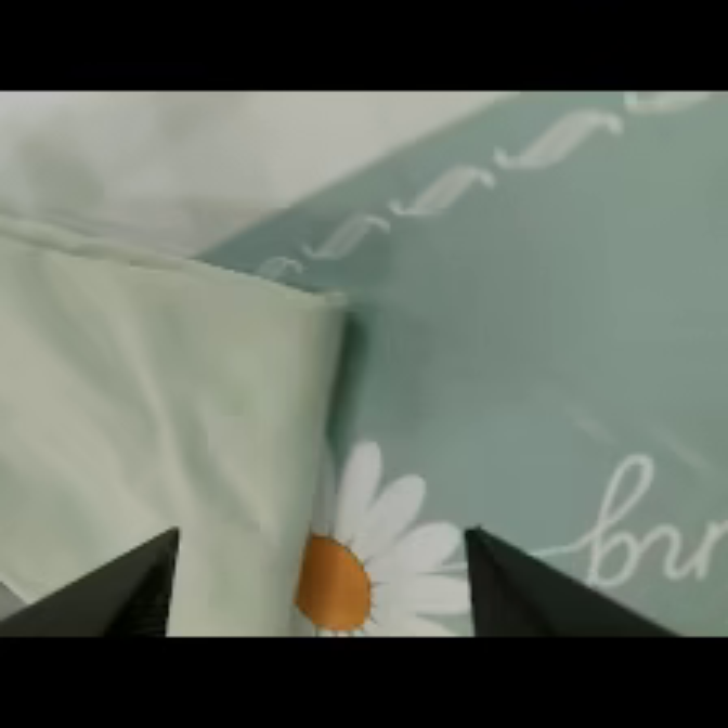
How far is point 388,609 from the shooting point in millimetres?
276

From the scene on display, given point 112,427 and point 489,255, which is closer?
point 489,255

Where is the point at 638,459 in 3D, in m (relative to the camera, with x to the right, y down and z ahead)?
(0.093, 0.016, 0.214)

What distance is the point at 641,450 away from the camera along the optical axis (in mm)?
213

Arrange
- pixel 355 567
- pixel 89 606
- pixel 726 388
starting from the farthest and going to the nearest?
pixel 355 567
pixel 726 388
pixel 89 606

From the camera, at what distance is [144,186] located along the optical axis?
302 mm

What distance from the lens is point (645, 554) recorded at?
0.718 ft

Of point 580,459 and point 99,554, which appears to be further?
point 99,554

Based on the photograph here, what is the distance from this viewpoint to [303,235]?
0.263m

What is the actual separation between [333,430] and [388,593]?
0.207 feet

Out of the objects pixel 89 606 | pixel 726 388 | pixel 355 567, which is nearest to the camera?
pixel 89 606

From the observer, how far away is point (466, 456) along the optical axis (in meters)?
0.245

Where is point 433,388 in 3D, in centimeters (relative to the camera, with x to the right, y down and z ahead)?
(3.9, -0.5, 24.7)

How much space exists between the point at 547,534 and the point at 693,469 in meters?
0.048

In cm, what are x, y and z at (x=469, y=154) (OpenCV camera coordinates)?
(4.6, -7.5, 22.4)

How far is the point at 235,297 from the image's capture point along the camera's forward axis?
284mm

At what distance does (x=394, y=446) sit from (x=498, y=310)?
6.1cm

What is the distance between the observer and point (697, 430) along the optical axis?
204 millimetres

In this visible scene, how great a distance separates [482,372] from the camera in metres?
0.236

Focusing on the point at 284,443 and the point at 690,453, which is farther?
the point at 284,443

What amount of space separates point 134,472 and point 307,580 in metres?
0.097

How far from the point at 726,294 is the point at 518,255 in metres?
0.056

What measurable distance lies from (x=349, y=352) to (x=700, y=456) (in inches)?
4.53
